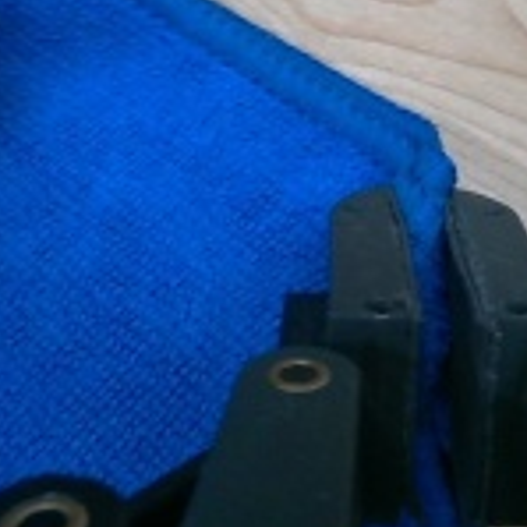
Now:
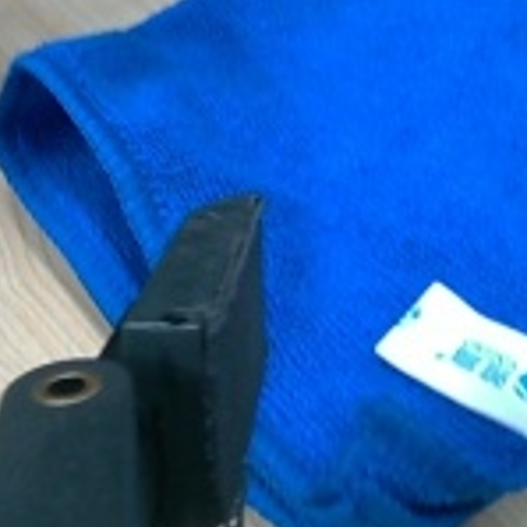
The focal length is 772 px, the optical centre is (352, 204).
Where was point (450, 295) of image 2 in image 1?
out of view
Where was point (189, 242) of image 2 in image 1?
on the gripper
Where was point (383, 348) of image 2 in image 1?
out of view
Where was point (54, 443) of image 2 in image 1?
on the gripper
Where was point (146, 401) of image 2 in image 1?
on the gripper
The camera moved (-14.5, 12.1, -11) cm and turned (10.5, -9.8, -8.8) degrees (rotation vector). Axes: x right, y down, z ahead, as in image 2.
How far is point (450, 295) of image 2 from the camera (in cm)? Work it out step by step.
In image 1: out of view, so can't triangulate
Depth by eye ≈ 15.3 cm
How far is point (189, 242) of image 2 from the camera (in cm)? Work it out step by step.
In image 1: it moves with the camera, so can't triangulate
Depth by eye ≈ 8.8 cm
